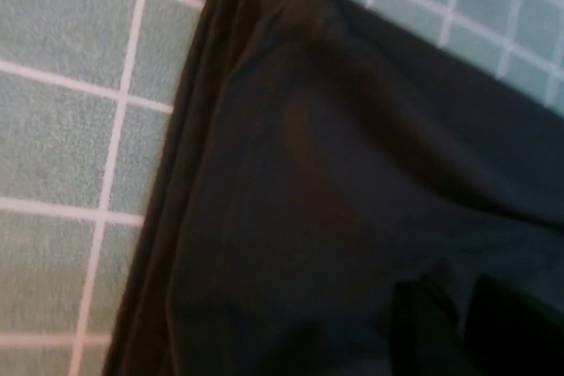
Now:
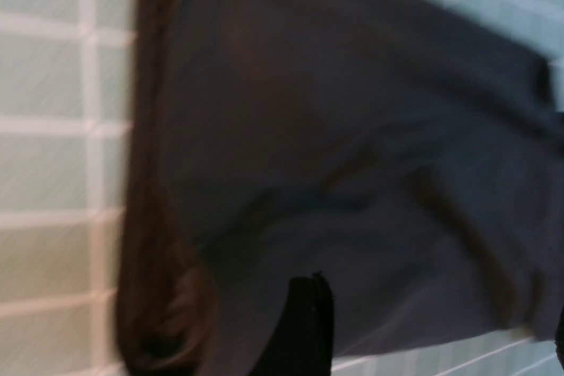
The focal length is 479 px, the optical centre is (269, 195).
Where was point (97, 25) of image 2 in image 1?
[136, 90]
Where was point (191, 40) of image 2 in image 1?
[242, 118]
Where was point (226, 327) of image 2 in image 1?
out of view
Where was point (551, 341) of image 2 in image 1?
on the gripper
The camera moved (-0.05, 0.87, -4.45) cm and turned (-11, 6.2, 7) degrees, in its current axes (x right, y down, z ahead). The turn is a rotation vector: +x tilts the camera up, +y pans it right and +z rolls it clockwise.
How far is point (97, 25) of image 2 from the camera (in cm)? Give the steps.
Same point in image 1: (136, 90)
Lens distortion: small
Without the rotation = (136, 90) rotated by (11, -6.2, -7) degrees = (49, 4)
Parallax in x = 49 − 97 = -48 px
Pixels from centre = 49 − 269 = -220 px
Depth = (focal length × move right − pixels from centre × move ahead) ÷ parallax = (479 × (-0.05) − (-220) × (-4.45)) ÷ (-48) = (-23.95 − 979) ÷ (-48) = -1002.95 ÷ (-48) = 20.9 cm
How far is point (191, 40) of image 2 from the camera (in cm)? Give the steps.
Same point in image 1: (242, 118)
Lens distortion: small
Without the rotation = (242, 118) rotated by (11, -6.2, -7) degrees = (171, 25)
Parallax in x = 171 − 191 = -20 px
Pixels from centre = 171 − 269 = -98 px
Depth = (focal length × move right − pixels from centre × move ahead) ÷ parallax = (479 × (-0.05) − (-98) × (-4.45)) ÷ (-20) = (-23.95 − 436.1) ÷ (-20) = -460.05 ÷ (-20) = 23.0 cm
